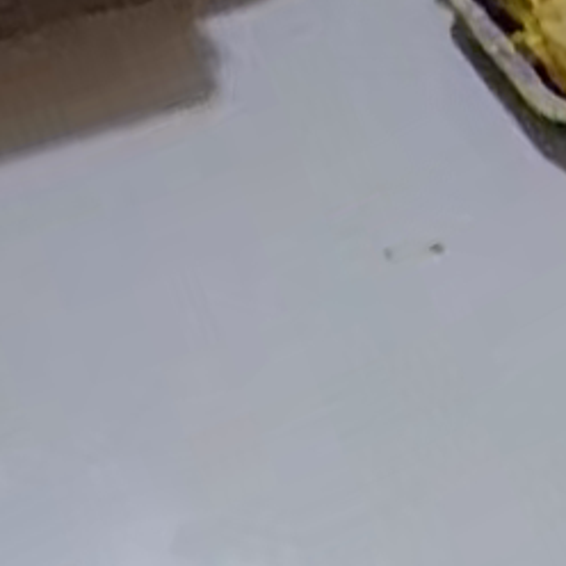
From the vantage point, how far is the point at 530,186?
0.80 meters

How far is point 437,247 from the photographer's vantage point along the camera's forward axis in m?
0.78

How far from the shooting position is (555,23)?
86.8 centimetres

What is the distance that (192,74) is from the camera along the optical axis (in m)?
0.96

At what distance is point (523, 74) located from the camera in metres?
0.84

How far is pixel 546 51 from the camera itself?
2.850 ft

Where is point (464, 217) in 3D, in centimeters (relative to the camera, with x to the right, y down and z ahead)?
(9.9, -3.6, 79.1)

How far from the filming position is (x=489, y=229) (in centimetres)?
78.7

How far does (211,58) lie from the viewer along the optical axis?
3.133ft

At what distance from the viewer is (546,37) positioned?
868mm
